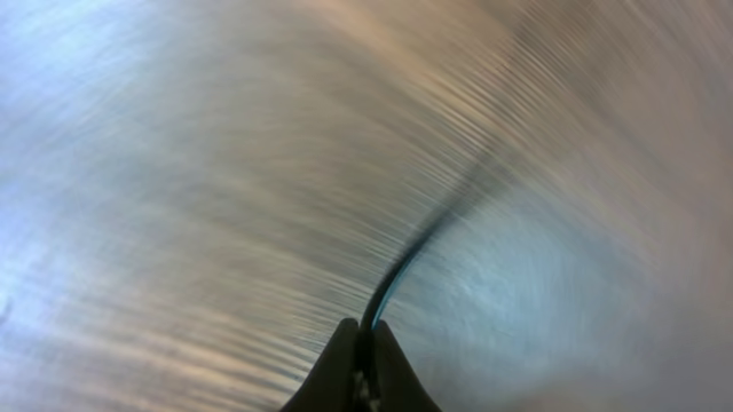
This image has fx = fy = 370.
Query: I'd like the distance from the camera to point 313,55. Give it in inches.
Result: 6 inches
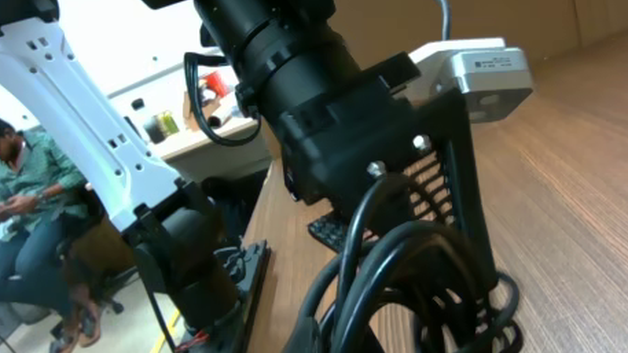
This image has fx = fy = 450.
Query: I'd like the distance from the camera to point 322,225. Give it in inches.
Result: 10 inches
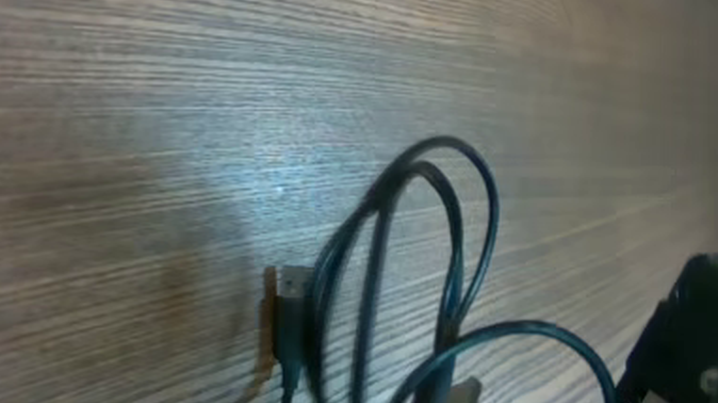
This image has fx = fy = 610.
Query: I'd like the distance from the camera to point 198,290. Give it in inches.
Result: 9 inches
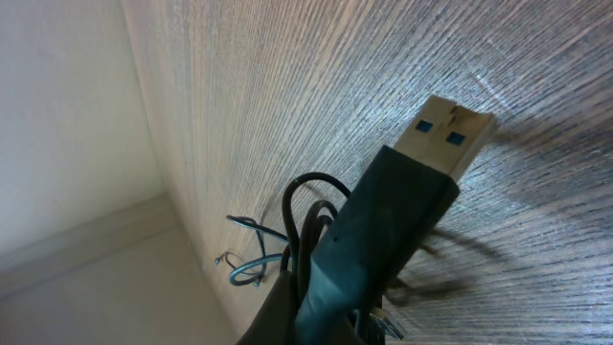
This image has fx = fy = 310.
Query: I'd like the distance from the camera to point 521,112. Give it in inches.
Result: 3 inches
